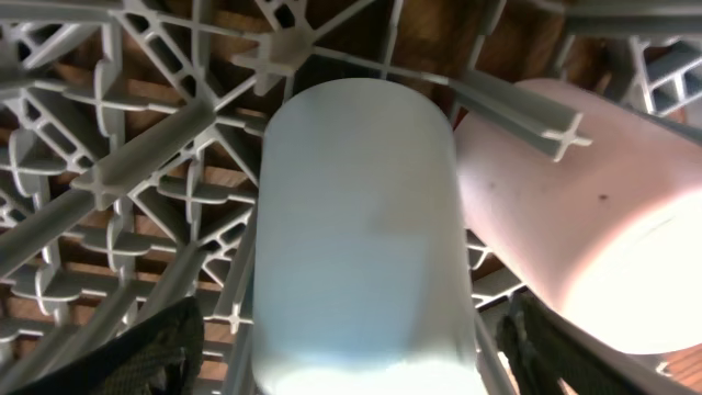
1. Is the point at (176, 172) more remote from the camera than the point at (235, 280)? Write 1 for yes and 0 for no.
1
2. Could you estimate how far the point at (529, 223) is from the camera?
Approximately 0.104m.
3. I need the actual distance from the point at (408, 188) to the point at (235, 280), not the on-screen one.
Approximately 0.068m.
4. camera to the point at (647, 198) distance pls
Approximately 0.082m.
